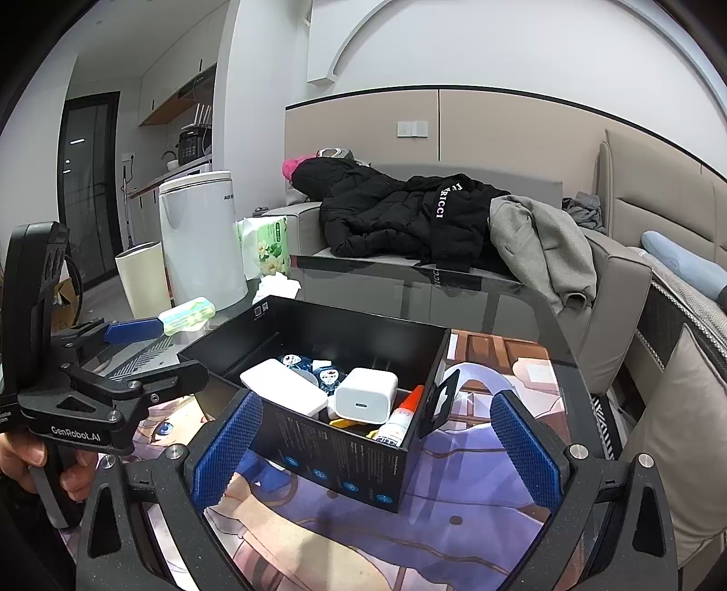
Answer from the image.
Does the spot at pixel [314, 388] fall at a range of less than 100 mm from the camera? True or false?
False.
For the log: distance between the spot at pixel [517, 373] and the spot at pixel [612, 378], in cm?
79.1 cm.
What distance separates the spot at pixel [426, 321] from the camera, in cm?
37.8 cm.
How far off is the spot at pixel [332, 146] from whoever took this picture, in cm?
145.9 cm.
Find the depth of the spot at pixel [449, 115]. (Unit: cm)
115.7 cm.
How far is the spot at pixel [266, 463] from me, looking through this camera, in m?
0.173 m.
